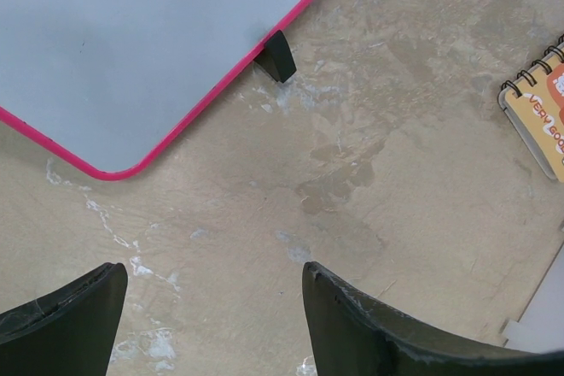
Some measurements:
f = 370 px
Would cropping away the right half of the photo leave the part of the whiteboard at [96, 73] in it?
yes
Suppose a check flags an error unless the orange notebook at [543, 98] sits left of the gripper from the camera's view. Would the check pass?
no
